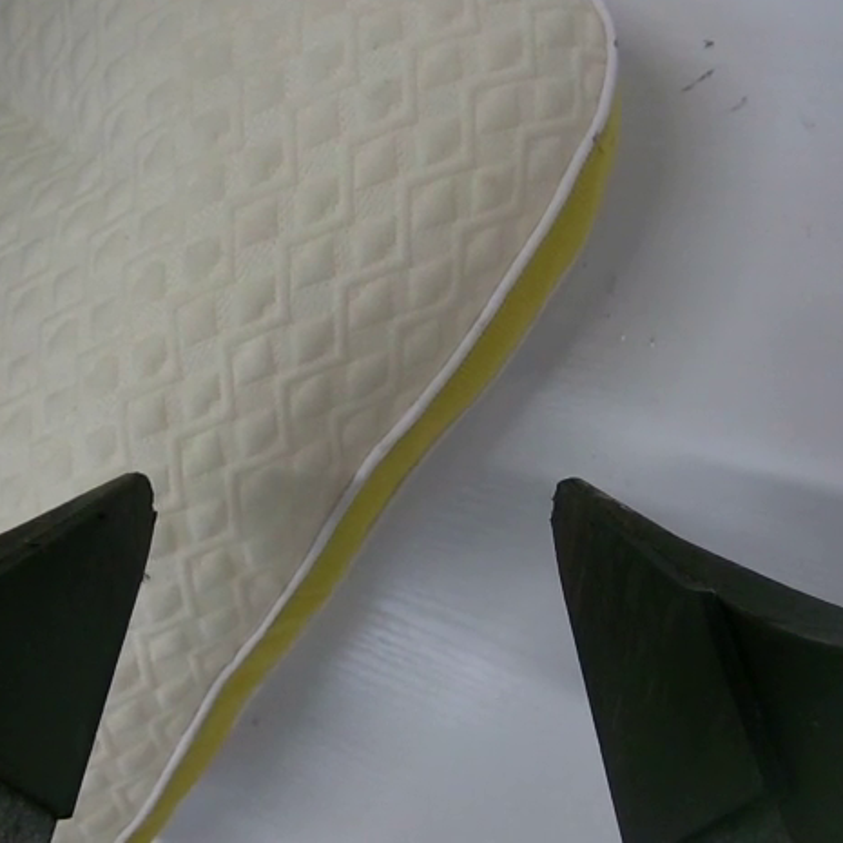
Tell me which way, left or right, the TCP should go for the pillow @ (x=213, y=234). left
